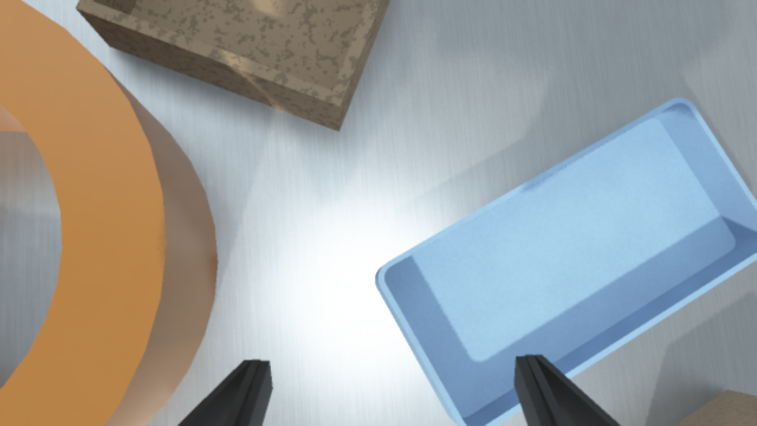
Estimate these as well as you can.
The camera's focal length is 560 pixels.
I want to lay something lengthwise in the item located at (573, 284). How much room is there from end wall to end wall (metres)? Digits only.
0.097
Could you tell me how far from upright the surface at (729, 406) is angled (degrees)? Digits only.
0
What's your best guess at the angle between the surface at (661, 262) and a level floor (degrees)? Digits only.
0
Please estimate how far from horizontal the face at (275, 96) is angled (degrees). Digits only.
90
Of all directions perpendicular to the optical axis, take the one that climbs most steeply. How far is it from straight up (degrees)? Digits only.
80
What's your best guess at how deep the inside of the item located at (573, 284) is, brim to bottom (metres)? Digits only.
0.014
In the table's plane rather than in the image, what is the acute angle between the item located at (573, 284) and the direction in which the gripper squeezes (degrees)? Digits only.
29
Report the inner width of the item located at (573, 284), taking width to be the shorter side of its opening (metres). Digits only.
0.045
